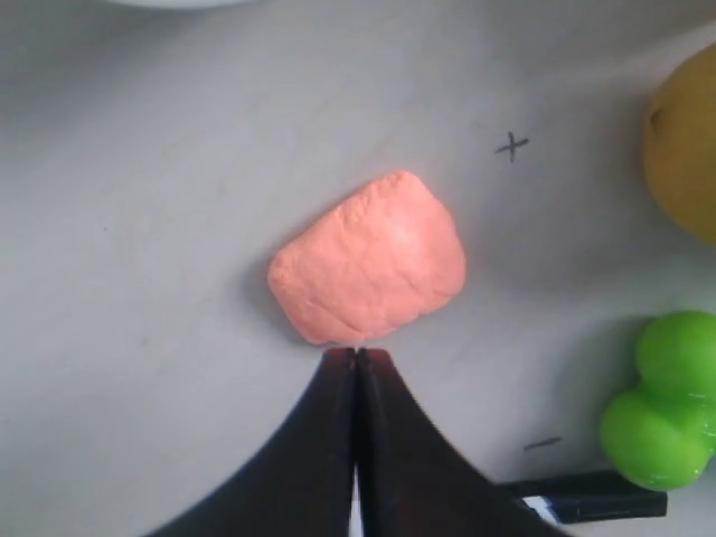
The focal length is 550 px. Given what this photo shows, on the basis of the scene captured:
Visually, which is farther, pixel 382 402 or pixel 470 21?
pixel 470 21

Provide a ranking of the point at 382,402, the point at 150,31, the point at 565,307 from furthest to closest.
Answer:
the point at 565,307 → the point at 150,31 → the point at 382,402

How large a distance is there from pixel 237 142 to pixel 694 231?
134 millimetres

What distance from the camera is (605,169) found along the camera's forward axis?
0.176 metres

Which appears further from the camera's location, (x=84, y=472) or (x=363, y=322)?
(x=84, y=472)

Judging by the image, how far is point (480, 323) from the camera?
0.187 metres

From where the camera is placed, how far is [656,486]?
0.173 m

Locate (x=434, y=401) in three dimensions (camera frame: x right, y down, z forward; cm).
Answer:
(2.7, 5.5, 19.3)

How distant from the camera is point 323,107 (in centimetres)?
16.7

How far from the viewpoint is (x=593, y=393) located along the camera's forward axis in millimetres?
195

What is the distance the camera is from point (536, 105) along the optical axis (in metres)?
0.171

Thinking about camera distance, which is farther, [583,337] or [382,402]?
[583,337]

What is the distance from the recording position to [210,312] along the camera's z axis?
0.594 feet

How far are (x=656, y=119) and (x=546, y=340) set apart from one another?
80mm

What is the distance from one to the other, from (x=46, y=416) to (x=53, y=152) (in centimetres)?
8.9

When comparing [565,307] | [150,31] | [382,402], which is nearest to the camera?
[382,402]

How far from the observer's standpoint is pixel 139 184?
170 mm

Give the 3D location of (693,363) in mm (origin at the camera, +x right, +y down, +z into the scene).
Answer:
(100, 35, 165)

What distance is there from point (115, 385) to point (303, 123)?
0.107 metres

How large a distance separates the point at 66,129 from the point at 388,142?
0.096 m

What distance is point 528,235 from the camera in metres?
0.180

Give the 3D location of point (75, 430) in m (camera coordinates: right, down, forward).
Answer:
(-0.095, 0.063, 0.189)

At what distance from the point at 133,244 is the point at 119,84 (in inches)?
1.90
